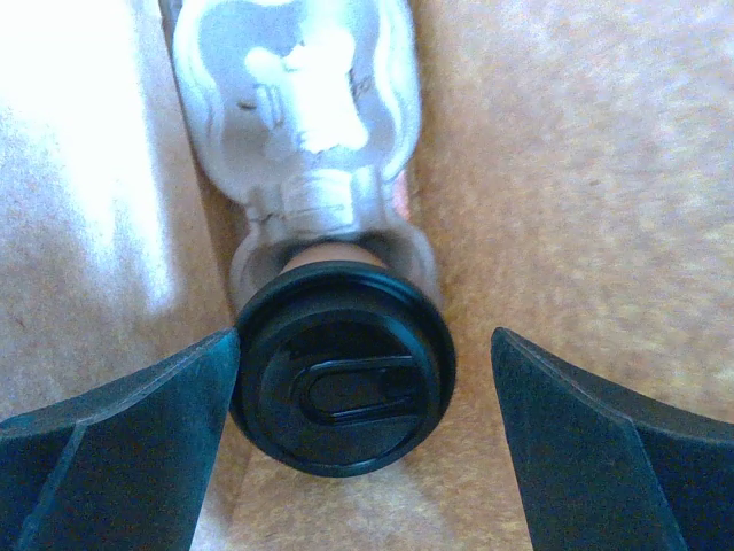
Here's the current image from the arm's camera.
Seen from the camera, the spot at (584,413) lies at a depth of 86mm.
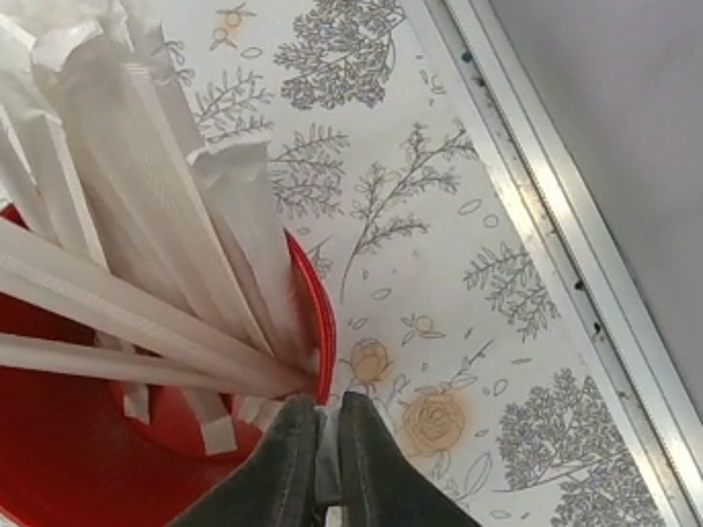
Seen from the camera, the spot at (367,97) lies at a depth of 369mm.
